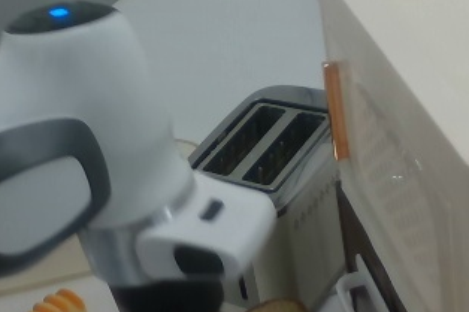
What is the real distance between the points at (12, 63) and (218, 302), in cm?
22.4
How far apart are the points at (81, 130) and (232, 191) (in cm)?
12.1
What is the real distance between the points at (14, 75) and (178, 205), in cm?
13.5
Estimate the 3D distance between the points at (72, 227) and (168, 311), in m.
0.11
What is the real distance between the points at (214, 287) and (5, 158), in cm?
19.5
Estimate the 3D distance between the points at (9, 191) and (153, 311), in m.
0.15
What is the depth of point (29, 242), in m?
0.51
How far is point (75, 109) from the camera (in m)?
0.52
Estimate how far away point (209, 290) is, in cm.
61.1
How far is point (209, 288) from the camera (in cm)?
61.1
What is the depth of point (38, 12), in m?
0.55
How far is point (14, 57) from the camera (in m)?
0.52
